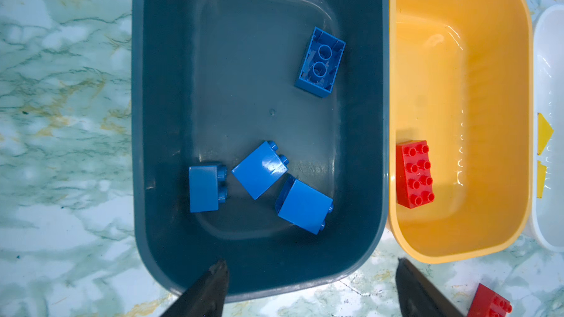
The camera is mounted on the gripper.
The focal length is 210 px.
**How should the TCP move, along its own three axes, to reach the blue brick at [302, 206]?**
left 0.1 in / down 1.3 in / forward 3.1 in

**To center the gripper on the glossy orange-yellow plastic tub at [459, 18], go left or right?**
right

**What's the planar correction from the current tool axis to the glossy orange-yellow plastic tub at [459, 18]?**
right 6.9 in / up 4.2 in

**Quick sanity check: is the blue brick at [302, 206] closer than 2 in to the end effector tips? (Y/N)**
N

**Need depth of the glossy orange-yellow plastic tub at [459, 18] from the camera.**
9.5 in

